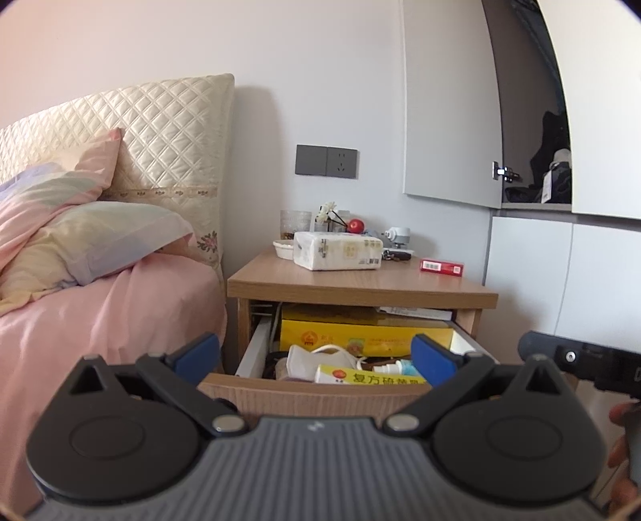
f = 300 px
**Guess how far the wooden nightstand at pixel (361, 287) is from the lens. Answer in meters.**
0.392 m

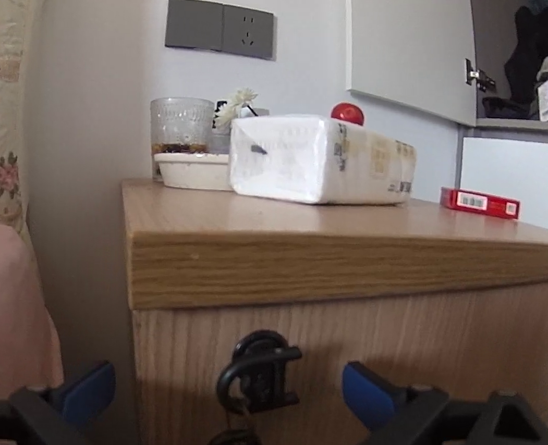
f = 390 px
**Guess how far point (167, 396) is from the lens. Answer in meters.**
0.129 m

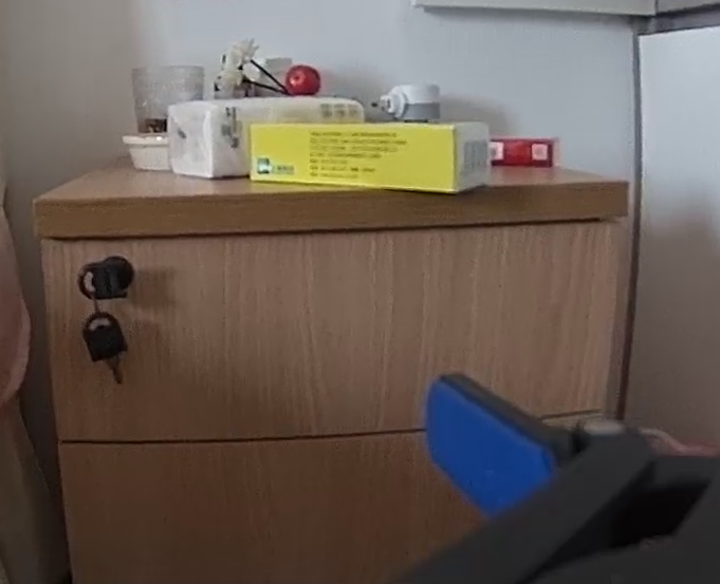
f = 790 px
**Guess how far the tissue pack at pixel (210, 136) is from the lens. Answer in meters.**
0.551 m

